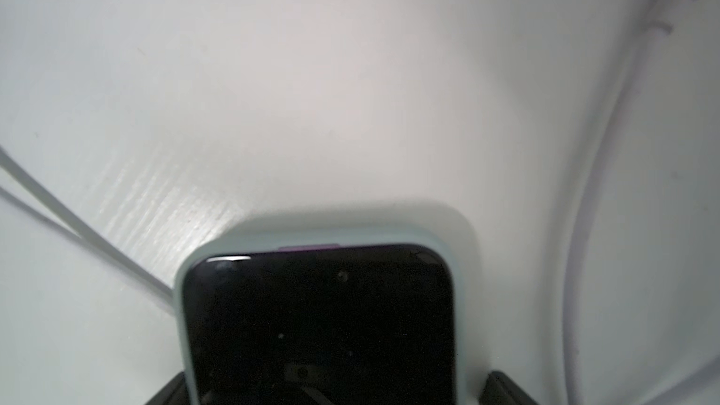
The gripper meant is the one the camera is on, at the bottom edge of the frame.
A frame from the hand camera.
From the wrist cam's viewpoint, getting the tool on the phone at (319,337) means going up.
